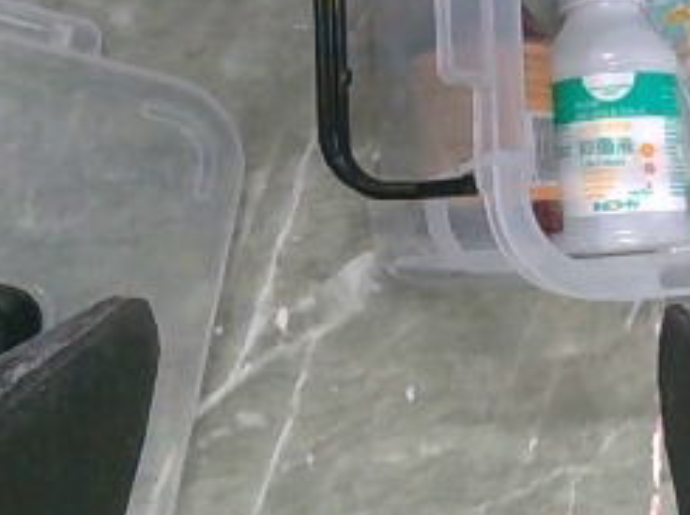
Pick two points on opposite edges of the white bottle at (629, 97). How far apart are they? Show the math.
Actual span ≈ 4.0 cm
Edges: (553, 101), (679, 96)
Apparent span = √((679 - 553)² + (101 - 96)²) = 126 px
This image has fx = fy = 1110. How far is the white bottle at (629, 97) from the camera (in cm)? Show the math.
Distance = focal length × actual span / apparent span = 1110 × 4.0 / 126 = 35.2 cm
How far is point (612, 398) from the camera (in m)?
0.39
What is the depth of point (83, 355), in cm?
12.8
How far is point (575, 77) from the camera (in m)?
0.35
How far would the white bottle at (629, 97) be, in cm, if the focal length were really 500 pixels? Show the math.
Distance = focal length × actual span / apparent span = 500 × 4.0 / 126 = 15.9 cm
